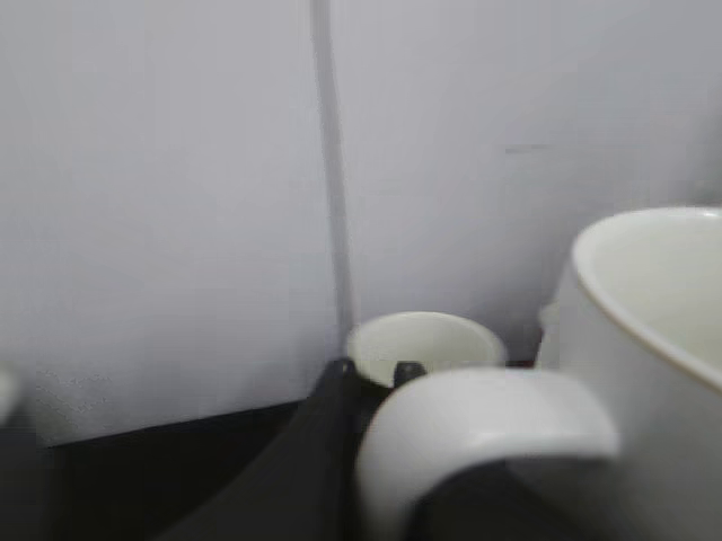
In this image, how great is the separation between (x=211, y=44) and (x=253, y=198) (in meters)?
0.10

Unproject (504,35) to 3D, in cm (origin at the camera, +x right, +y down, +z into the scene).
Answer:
(9.2, -13.8, 35.6)

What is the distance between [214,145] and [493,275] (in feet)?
0.71

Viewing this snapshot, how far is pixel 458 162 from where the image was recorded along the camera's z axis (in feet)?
1.24

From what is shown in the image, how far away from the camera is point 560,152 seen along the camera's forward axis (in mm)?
389

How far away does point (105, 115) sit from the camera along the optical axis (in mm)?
329

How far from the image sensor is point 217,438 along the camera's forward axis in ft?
1.23

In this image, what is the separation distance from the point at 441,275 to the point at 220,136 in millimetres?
181

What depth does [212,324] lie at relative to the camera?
0.39 metres

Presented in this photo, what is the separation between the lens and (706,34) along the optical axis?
38.0 cm

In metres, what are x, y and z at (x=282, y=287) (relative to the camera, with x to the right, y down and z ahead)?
(-0.055, 0.025, 0.386)

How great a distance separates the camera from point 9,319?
361 millimetres

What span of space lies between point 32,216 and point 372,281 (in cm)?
22.0

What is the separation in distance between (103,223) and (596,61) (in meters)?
0.34

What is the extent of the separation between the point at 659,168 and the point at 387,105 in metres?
0.21

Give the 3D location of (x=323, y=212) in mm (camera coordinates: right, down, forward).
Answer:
(-25, -27, 373)

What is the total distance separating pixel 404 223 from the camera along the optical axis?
38.6 centimetres

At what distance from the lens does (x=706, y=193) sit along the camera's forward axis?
42.0cm
